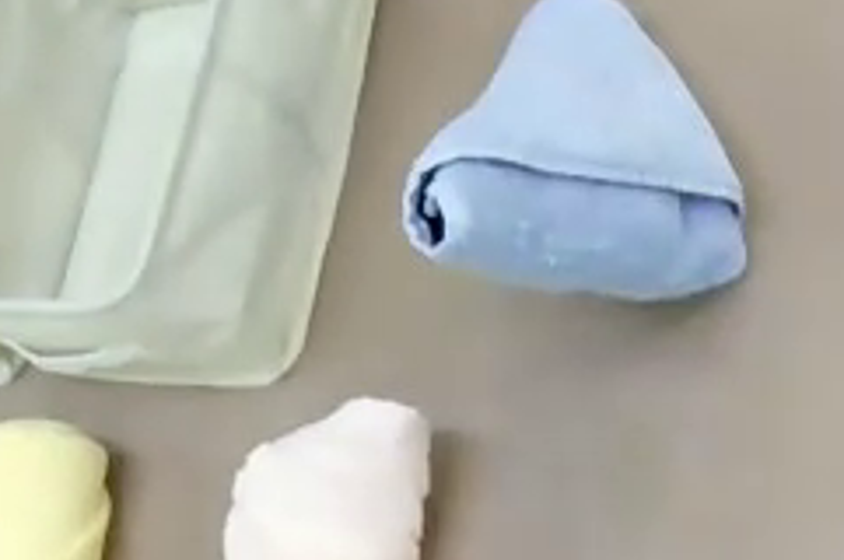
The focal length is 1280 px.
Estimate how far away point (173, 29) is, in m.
0.857
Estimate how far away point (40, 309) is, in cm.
65.0
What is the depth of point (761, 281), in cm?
58.5
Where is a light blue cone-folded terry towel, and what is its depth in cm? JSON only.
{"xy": [586, 180], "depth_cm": 50.9}
